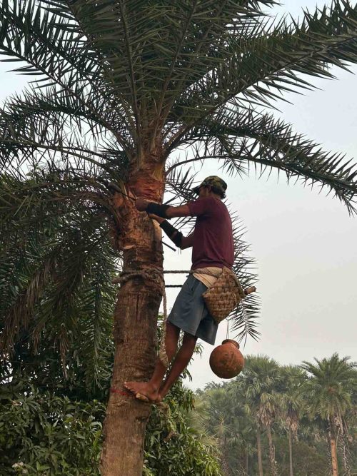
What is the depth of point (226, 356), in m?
5.023
